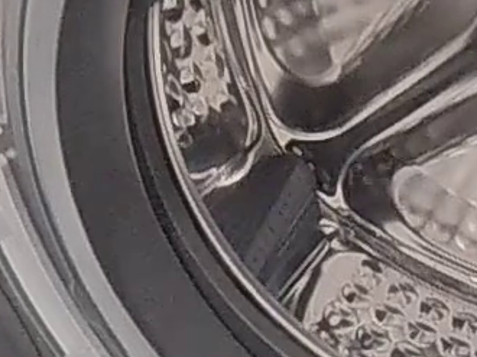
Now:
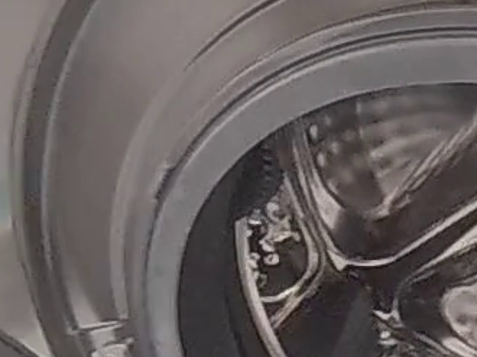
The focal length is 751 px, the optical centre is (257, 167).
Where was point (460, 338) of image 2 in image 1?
[410, 229]
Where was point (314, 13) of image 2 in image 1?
out of view
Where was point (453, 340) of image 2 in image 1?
[401, 229]
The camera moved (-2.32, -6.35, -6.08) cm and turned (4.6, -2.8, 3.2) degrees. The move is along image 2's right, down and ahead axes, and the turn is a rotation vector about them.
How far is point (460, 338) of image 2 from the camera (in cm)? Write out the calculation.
In image 1: (410, 229)
Lens distortion: too large to triangulate
Estimated depth ≈ 61.4 cm
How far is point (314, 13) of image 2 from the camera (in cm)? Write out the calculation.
In image 1: out of view, so can't triangulate
Estimated depth ≈ 23.9 cm
